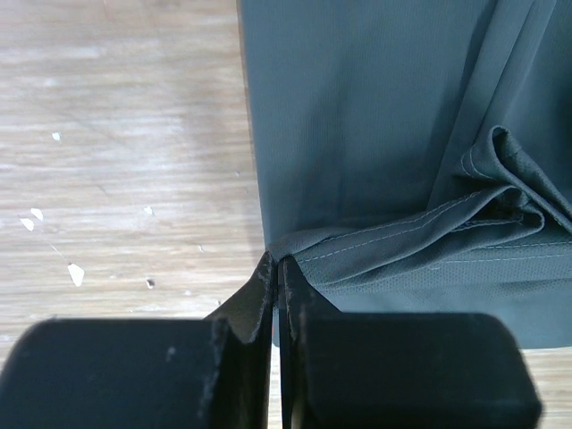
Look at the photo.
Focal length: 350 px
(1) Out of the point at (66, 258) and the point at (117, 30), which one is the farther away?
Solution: The point at (66, 258).
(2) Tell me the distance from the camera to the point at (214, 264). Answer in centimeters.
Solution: 22.0 cm.
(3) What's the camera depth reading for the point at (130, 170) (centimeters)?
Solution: 19.2 cm.
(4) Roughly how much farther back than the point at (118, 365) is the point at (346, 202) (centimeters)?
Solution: 16.5 cm.
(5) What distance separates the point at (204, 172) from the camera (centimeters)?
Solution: 19.2 cm.
